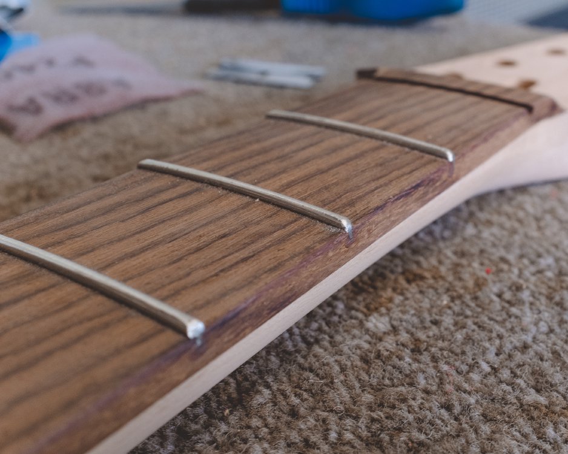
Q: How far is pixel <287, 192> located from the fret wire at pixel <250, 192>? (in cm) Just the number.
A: 0.7
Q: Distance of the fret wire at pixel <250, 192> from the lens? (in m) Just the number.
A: 0.157
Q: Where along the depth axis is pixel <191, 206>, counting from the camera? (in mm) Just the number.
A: 153
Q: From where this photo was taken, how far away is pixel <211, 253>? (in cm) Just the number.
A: 14.0
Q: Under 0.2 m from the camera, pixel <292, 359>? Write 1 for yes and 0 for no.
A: 1
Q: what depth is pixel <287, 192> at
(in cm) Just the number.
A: 15.7
